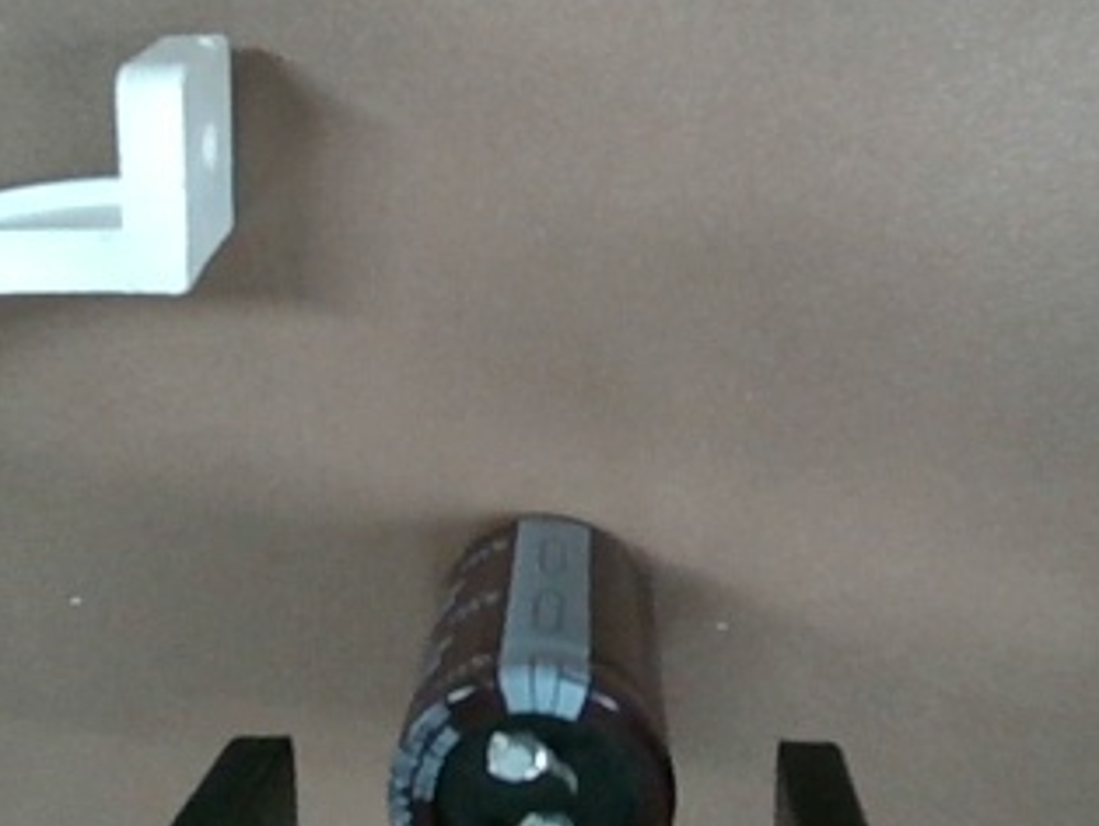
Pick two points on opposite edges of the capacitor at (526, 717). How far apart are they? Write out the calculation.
Real span ≈ 2.6 cm
Opposite edges: (407, 717), (663, 717)
Apparent span = 663 - 407 = 256 px
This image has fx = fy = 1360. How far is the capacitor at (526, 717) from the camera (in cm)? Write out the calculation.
Depth = focal length * real span / apparent span = 1360 * 2.6 / 256 = 13.8 cm
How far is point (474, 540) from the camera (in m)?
0.18
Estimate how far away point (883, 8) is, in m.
0.16
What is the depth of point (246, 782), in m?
0.15
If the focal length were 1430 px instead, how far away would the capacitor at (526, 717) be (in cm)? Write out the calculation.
Depth = focal length * real span / apparent span = 1430 * 2.6 / 256 = 14.5 cm
